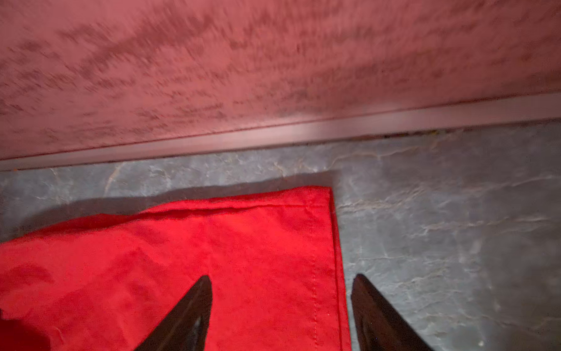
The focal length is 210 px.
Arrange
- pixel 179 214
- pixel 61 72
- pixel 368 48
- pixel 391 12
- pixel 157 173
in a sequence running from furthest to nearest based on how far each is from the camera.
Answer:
pixel 157 173, pixel 179 214, pixel 61 72, pixel 368 48, pixel 391 12

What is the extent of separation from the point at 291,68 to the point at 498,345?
224mm

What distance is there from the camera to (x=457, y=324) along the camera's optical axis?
0.495 ft

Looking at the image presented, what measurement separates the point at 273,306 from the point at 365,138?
0.537ft

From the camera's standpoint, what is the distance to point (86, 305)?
243 mm

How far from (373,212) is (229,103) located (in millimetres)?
158

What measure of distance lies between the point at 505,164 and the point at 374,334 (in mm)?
173

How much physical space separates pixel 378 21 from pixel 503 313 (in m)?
0.195

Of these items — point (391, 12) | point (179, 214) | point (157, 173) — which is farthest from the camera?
point (157, 173)

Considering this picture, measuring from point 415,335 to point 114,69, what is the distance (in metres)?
0.221

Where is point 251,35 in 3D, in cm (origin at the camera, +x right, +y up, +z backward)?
(-1.7, 7.8, -12.2)

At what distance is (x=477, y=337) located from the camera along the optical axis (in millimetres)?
146

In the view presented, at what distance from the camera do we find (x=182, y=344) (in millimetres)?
71

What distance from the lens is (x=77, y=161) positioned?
0.321m

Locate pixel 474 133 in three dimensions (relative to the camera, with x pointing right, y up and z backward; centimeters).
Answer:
(15.8, 3.2, -17.1)

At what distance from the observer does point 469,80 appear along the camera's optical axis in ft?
0.519

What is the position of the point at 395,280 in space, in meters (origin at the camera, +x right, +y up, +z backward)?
(0.089, -0.077, -0.167)

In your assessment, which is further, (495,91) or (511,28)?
(495,91)

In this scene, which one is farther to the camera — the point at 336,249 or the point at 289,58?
the point at 336,249

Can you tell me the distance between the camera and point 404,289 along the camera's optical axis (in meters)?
0.164

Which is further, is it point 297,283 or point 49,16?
point 297,283

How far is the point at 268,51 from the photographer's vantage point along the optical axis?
134 millimetres

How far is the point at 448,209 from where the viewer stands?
16.6cm
